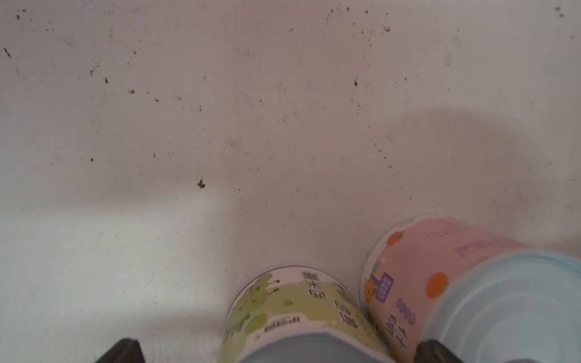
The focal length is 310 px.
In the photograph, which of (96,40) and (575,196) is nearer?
(96,40)

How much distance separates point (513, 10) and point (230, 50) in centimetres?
14.2

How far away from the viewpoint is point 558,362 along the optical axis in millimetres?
107

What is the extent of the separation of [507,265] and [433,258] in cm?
2.4

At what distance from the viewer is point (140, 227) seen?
0.487ft

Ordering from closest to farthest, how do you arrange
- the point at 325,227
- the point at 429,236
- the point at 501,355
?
1. the point at 501,355
2. the point at 429,236
3. the point at 325,227

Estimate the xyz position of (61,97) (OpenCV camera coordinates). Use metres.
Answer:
(-0.110, -0.038, 0.141)

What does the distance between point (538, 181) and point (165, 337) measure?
20.8cm

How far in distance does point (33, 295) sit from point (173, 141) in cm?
10.1

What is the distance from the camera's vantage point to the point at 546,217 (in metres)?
0.167

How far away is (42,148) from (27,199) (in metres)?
0.025

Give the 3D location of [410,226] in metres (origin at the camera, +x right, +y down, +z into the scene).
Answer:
(0.059, 0.021, 0.154)

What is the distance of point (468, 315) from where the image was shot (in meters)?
0.103

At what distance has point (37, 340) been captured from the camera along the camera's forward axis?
0.147 m

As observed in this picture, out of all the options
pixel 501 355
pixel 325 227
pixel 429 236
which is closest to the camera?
pixel 501 355

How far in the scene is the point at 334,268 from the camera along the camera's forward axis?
15.9cm

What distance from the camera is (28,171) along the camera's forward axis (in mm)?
142

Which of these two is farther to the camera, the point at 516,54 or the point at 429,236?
the point at 516,54

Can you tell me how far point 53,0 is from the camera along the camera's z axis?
0.139 metres

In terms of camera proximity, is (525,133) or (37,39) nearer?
(37,39)

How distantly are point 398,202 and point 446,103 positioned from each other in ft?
0.171

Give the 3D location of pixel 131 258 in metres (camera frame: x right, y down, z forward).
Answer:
(-0.080, 0.036, 0.149)

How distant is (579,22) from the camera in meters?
0.162
